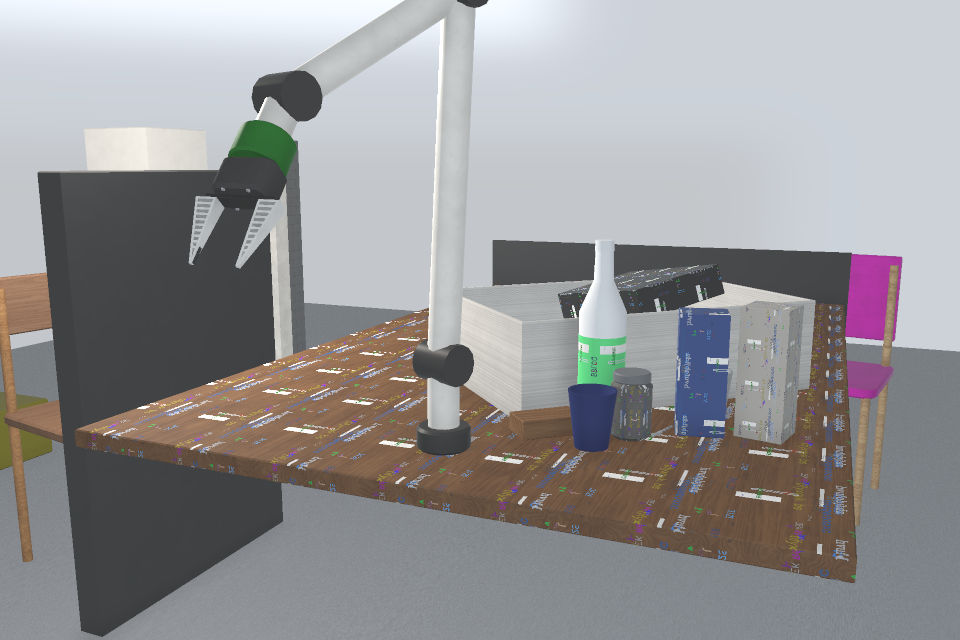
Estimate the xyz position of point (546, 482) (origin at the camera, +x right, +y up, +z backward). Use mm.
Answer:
(89, -217, -1107)

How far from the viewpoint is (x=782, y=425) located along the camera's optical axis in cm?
125.0

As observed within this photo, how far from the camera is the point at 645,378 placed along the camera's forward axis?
1.25 m

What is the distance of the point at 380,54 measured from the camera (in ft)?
3.59

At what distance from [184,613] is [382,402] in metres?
1.12

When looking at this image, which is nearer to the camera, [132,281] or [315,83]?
[315,83]

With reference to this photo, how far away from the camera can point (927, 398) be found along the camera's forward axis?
421.1 centimetres

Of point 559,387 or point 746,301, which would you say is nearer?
point 559,387

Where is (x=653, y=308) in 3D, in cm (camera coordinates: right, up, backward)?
(30.8, 2.0, -147.1)

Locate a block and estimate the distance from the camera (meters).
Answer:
[541, 423], 1.280 meters

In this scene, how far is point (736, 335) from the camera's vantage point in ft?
4.88

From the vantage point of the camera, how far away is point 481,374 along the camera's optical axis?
150.8cm

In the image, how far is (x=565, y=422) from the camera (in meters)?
1.29

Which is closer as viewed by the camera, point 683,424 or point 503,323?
point 683,424

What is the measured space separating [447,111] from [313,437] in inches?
21.16

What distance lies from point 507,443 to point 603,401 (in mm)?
165

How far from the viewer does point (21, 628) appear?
2.11m

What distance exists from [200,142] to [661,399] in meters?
2.78
